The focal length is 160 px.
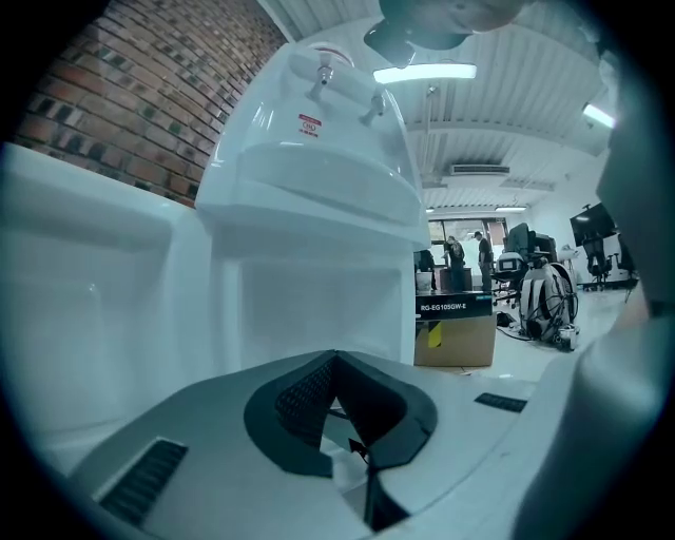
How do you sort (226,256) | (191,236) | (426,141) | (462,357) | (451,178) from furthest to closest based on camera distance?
(451,178) → (426,141) → (462,357) → (226,256) → (191,236)

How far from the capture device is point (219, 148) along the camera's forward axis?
90 mm

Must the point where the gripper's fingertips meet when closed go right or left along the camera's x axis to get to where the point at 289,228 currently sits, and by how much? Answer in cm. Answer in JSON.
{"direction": "left", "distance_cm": 5.3}

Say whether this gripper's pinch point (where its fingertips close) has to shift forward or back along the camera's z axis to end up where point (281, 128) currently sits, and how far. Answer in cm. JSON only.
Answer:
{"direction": "forward", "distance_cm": 3.9}

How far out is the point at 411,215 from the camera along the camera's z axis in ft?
0.593

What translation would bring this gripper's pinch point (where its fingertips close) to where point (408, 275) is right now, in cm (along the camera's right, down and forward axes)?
(10.7, -3.8, 14.1)

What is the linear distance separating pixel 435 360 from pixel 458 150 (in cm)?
373.5

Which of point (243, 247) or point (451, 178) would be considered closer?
point (243, 247)

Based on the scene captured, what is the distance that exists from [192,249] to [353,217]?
5.31 inches

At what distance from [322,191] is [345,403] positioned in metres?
0.155

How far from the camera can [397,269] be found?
241 millimetres

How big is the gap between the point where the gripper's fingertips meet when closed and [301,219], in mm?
100

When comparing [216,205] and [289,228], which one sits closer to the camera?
[216,205]

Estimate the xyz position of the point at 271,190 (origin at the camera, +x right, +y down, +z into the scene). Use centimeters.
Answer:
(-5.0, -5.7, 10.7)

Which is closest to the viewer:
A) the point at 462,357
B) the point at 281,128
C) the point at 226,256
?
the point at 226,256

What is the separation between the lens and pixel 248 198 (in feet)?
0.327

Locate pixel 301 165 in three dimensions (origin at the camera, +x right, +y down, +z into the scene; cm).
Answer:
(-2.9, -7.8, 10.8)

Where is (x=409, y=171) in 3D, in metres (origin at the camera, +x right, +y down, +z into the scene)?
(0.119, -0.160, 0.231)

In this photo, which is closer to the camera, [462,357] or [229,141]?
[229,141]

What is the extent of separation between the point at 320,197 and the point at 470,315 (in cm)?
53.7

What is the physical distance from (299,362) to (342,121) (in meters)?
0.314

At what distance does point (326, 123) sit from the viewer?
7.31 inches

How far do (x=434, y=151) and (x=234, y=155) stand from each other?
3719mm

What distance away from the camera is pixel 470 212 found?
4.254 metres

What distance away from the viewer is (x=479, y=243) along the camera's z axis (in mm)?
3319

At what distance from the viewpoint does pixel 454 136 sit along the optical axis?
1.986 meters

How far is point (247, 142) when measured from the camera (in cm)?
10.3
